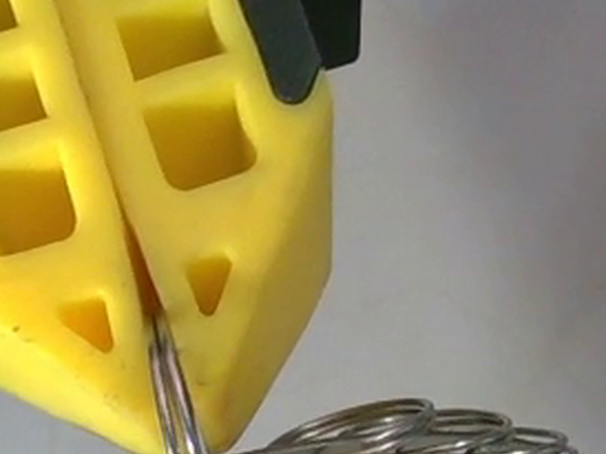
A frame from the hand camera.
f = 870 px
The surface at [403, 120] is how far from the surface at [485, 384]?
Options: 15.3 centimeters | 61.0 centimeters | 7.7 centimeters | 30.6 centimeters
15.3 centimeters

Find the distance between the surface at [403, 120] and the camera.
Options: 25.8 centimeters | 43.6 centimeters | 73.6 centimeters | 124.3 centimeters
43.6 centimeters

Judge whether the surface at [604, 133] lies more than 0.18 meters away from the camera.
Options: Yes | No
Yes

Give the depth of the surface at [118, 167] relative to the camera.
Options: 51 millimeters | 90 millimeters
90 millimeters

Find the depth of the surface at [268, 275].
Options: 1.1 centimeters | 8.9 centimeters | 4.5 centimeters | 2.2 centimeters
8.9 centimeters

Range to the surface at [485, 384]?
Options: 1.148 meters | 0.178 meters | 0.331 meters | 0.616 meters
0.331 meters

